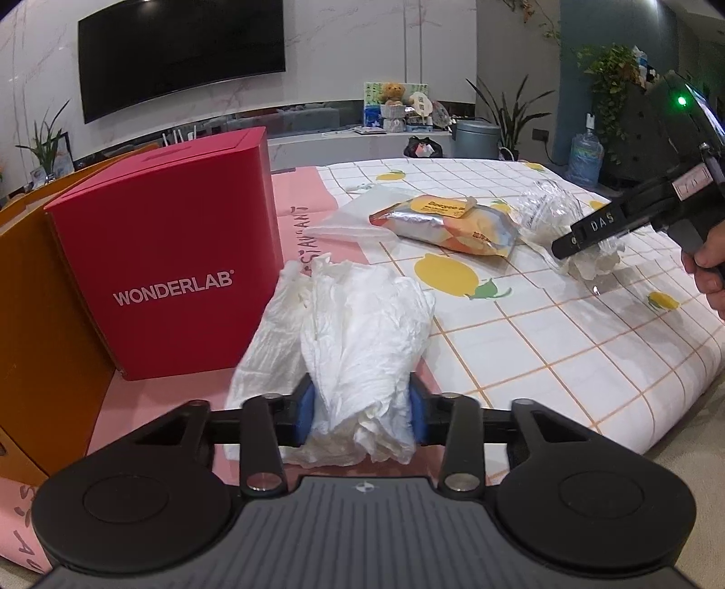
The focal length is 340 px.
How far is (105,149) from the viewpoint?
142.5 centimetres

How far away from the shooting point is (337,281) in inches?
6.52

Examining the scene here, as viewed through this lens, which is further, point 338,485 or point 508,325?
point 508,325

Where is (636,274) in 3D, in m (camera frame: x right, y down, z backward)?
(0.281, -0.029, -0.263)

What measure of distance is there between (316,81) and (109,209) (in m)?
1.905

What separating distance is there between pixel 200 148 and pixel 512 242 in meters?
0.259

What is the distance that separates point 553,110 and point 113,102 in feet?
9.679

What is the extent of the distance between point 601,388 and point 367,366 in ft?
0.486

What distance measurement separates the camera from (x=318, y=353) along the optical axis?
0.134m

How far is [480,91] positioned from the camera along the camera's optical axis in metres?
1.803

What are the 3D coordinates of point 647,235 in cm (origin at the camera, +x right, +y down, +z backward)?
(40.5, -9.6, -34.9)

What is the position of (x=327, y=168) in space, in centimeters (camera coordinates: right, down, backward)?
(-6.2, -23.3, -55.4)

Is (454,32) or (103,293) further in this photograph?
(454,32)

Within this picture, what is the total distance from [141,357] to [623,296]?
1.217 feet

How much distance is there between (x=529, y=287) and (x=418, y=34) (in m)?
2.038

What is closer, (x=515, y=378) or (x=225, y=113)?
(x=515, y=378)

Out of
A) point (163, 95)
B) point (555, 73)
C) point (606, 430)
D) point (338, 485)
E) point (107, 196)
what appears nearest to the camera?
point (338, 485)

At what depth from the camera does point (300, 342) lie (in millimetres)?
144

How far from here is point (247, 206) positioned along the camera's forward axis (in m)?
0.140

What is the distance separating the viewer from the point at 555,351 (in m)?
0.190

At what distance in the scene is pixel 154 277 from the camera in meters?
0.145

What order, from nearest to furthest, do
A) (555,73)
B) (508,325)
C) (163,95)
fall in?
(508,325)
(163,95)
(555,73)

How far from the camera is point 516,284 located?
0.253 m
